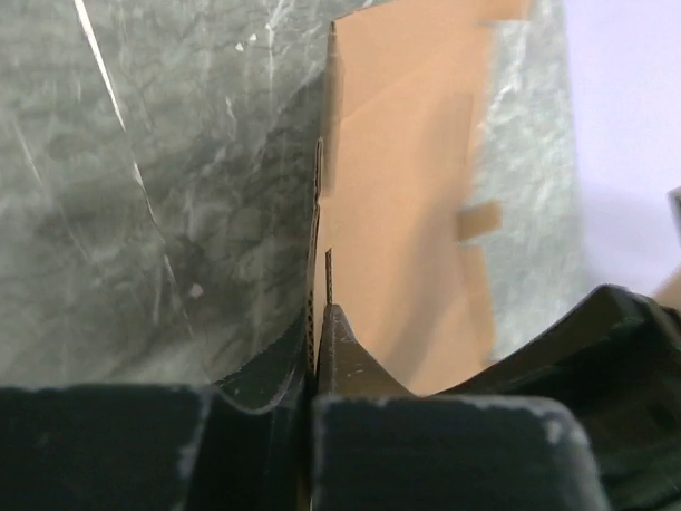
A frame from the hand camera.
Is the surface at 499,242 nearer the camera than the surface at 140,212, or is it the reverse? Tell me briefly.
the surface at 140,212
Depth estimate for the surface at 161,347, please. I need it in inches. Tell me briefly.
Maybe 7.5in.
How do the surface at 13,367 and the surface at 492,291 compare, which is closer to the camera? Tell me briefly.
The surface at 13,367 is closer to the camera.
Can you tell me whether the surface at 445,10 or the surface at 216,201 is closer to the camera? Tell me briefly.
The surface at 216,201 is nearer the lens.
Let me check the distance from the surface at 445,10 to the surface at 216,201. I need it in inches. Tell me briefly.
Somewhere around 10.4in.
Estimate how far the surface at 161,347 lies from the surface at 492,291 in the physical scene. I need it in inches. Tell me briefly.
I'd say 12.8in.
